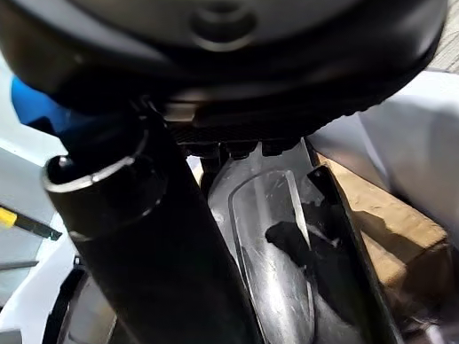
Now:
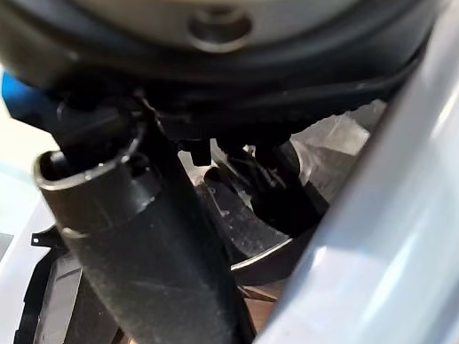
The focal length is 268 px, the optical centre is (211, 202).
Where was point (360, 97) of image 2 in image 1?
on the gripper
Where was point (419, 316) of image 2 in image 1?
out of view
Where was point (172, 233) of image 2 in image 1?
moved
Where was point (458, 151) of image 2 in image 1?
out of view
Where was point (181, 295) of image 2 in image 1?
moved
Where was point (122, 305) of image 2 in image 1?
on the gripper
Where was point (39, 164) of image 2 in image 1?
on the gripper
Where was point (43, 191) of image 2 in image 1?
on the gripper
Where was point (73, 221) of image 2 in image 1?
on the gripper
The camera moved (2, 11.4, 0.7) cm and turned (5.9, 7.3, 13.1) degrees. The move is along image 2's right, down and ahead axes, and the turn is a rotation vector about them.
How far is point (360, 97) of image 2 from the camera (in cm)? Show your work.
Same point in image 1: it moves with the camera, so can't triangulate
Depth ≈ 6.4 cm
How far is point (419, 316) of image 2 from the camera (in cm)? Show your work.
Same point in image 1: out of view, so can't triangulate
Depth ≈ 7.0 cm
